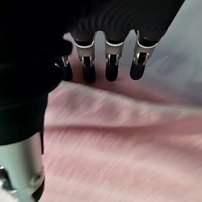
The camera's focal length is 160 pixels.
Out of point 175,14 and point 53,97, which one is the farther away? Point 53,97
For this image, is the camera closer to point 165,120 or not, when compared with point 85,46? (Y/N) N
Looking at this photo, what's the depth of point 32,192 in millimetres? 80 millimeters
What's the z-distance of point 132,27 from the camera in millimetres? 95 millimeters
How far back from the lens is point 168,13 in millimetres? 89 millimeters
